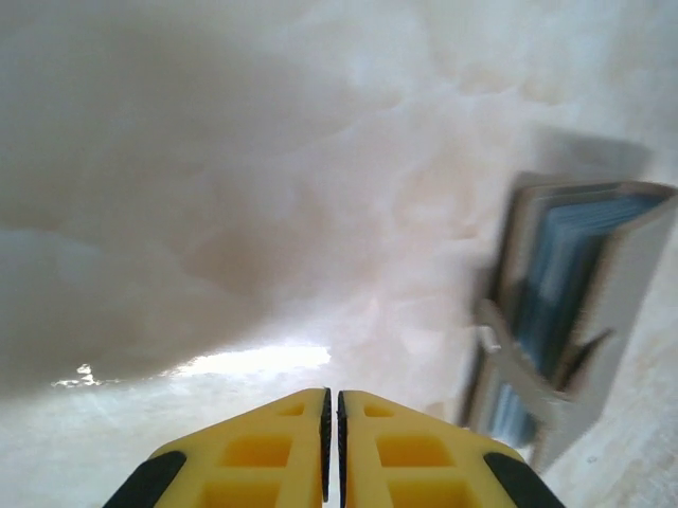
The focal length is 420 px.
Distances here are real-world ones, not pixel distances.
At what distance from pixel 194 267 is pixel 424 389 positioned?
9.6cm

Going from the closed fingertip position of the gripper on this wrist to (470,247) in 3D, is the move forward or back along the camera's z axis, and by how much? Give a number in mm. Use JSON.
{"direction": "forward", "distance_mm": 39}

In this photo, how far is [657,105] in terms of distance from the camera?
0.511 feet

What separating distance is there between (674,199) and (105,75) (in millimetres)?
173

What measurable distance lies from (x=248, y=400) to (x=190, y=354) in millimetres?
23

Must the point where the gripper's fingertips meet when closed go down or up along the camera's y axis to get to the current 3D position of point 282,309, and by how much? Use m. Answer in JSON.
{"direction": "up", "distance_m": 0.021}

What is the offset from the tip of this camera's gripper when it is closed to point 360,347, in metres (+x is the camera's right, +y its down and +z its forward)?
(0.008, -0.007, 0.030)

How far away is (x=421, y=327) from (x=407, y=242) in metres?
0.03

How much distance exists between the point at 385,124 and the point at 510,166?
0.05m

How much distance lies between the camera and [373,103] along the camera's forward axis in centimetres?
9.8

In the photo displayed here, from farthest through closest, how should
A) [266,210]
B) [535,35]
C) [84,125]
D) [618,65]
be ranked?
[618,65] → [535,35] → [266,210] → [84,125]

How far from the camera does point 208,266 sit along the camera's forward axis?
92 millimetres

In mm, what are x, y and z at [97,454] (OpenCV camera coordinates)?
(-54, 45, 95)

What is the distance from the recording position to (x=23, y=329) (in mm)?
79

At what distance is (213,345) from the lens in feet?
0.33

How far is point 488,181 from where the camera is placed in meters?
0.13

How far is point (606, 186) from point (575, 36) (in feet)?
0.19

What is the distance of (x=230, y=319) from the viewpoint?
100 millimetres

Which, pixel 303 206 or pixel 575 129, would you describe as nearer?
pixel 303 206

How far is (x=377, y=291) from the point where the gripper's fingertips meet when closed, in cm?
3.8

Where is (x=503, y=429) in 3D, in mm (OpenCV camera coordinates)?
(66, 66, 160)

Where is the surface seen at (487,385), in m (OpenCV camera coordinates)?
(0.057, 0.047, 0.152)

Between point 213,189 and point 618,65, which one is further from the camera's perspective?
point 618,65

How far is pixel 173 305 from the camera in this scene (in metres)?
0.09

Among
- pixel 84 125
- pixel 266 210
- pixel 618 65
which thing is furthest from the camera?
pixel 618 65

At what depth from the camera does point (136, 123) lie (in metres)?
0.08

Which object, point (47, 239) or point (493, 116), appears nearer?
point (47, 239)
